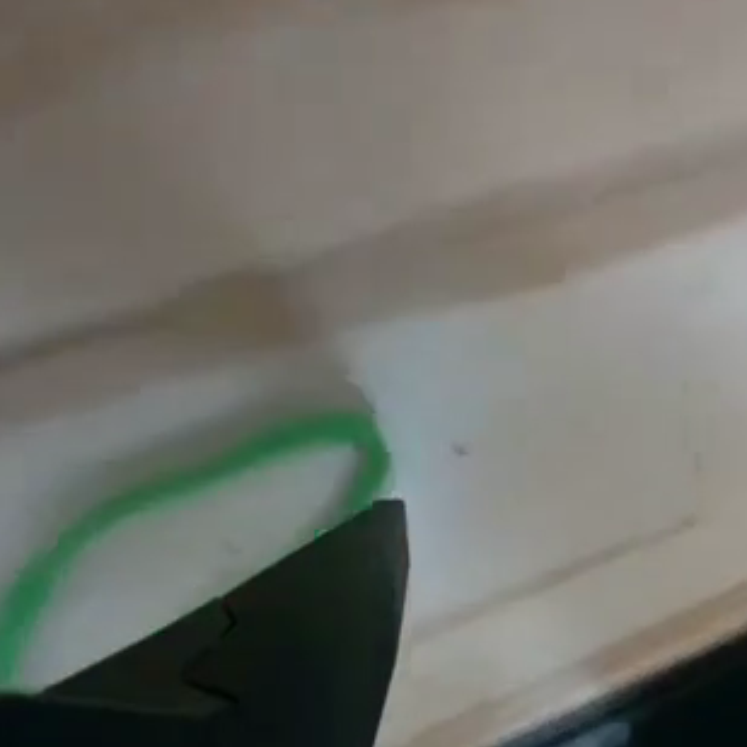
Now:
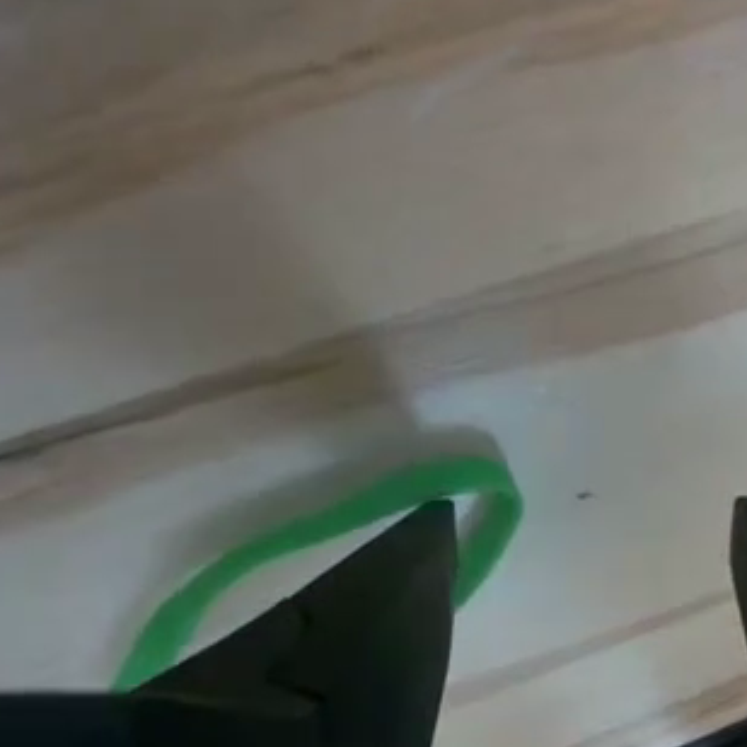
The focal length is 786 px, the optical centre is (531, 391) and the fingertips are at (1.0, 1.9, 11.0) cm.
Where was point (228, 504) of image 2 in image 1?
[96, 460]
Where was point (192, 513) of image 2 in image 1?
[60, 470]
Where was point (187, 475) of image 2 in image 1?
[53, 427]
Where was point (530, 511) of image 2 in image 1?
[403, 465]
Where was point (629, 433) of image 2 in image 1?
[505, 388]
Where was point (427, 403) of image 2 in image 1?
[297, 356]
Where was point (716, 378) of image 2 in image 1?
[589, 333]
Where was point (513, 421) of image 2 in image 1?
[385, 374]
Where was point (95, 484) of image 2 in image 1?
out of view
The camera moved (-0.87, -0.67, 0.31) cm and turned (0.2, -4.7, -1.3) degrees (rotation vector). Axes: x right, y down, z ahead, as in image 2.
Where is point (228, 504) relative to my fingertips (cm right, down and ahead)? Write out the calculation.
Same point in image 1: (96, 460)
Lens distortion: small
Corrected for the turn = (96, 460) rotated by (-0.2, 4.7, 1.3) degrees = (175, 451)
Parallax in x = 175 - 228 = -53 px
Pixels from centre = 175 - 531 = -356 px
Depth = (focal length * move right - pixels from centre * move ahead) / parallax = (786 * (-0.87) - (-356) * 0.31) / (-53) = (-683.82 - (-110.36)) / (-53) = -573.46 / (-53) = 10.8 cm
Right of the camera = (x - centre x) * depth / focal length = (228 - 531) * 10.8 / 786 = -4.2 cm
Down from the camera = (y - centre y) * depth / focal length = (504 - 391) * 10.8 / 786 = 1.6 cm
From the fingertips = (right, down, depth) - fingertips = (-4.2, 1.6, 10.8) - (1.0, 1.9, 11.0) = (-5.2, -0.3, -0.2) cm
Is that point where the fingertips would close? no
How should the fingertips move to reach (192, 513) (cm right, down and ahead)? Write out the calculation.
Same point in image 1: (60, 470)
Lens distortion: small
Corrected for the turn = (60, 470) rotated by (-0.2, 4.7, 1.3) degrees = (142, 460)
Parallax in y = 460 - 513 = -53 px
Pixels from centre = 460 - 391 = 69 px
Depth = (focal length * move down - pixels from centre * move ahead) / parallax = (786 * (-0.67) - 69 * 0.31) / (-53) = (-526.62 - 21.39) / (-53) = -548.01 / (-53) = 10.3 cm
Right of the camera = (x - centre x) * depth / focal length = (192 - 531) * 10.3 / 786 = -4.4 cm
Down from the camera = (y - centre y) * depth / focal length = (513 - 391) * 10.3 / 786 = 1.6 cm
From the fingertips = (right, down, depth) - fingertips = (-4.4, 1.6, 10.3) - (1.0, 1.9, 11.0) = (-5.4, -0.3, -0.7) cm
Is that point where the fingertips would close? no
